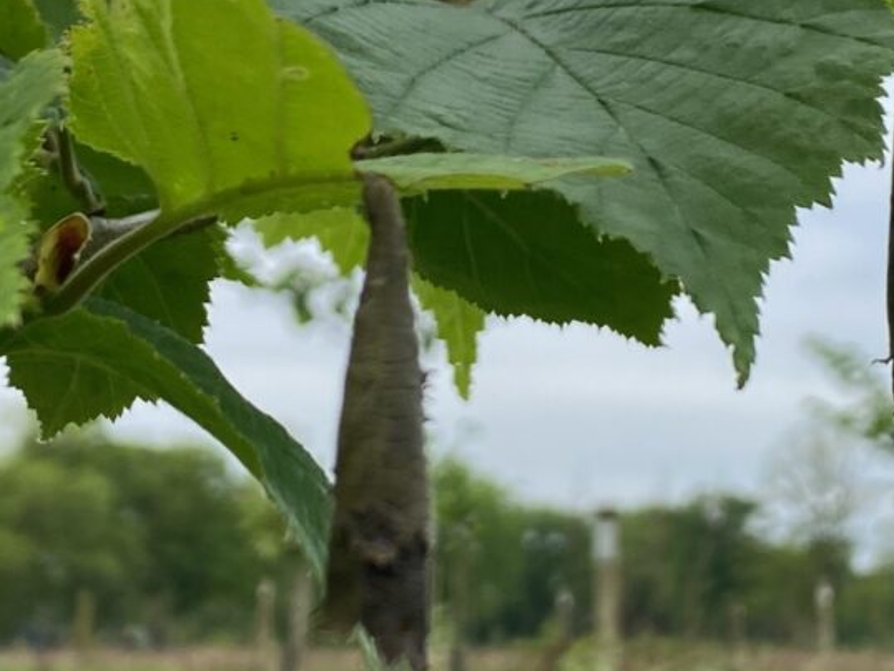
<question>closer to camera: the point at 128,47 or the thin twig located at 75,173?</question>
<answer>The point at 128,47</answer>
<question>how far is it the thin twig located at 75,173 to the large green leaf located at 642,82
Roughly is fine.</question>
<answer>Approximately 67 mm</answer>
<question>Estimate depth: the large green leaf located at 642,82. Roughly is fine.</question>
<answer>Approximately 231 mm</answer>
<question>So is the point at 248,205 further from the camera than 100 mm, would you say?</question>
<answer>Yes</answer>
<question>What distance is the point at 341,150 from the camera at? Roughly is fine.</question>
<answer>Approximately 212 mm</answer>
<question>please estimate depth for the point at 474,238
Roughly is fine.</question>
<answer>Approximately 273 mm</answer>
